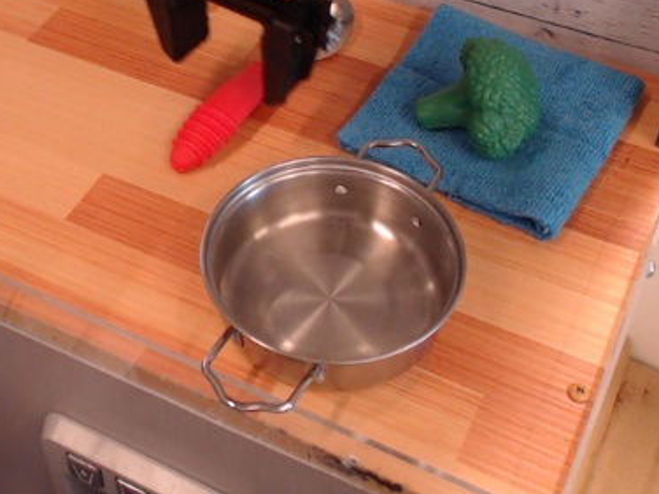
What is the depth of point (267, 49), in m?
0.444
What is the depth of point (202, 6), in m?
0.493
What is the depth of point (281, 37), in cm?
43.4
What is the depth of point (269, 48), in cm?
44.3
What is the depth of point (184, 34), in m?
0.489
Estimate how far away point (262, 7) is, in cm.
44.4
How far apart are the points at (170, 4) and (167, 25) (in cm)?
1.0
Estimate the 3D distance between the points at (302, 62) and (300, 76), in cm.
0.7
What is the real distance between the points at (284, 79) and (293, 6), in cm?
3.4
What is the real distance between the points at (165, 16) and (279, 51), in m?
0.061
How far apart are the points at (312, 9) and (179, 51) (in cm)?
8.3
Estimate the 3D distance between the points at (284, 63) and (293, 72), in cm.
0.7
